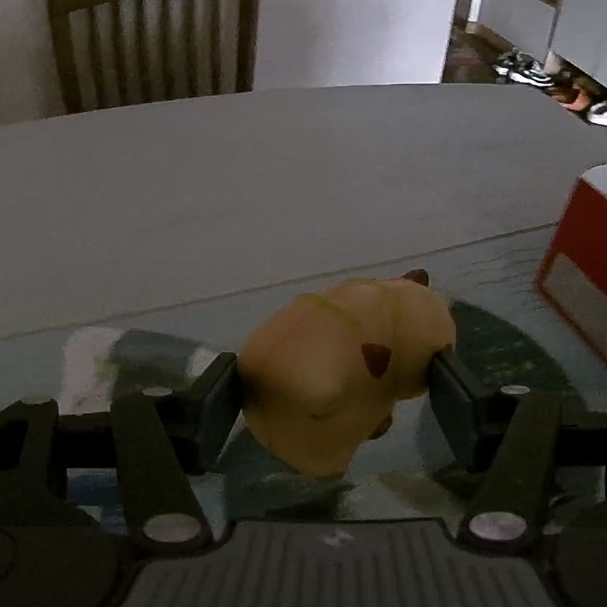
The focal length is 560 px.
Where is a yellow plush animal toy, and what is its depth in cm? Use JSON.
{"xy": [346, 368], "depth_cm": 13.4}
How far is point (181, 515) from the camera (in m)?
0.063
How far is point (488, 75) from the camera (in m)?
2.684
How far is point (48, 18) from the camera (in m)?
0.956
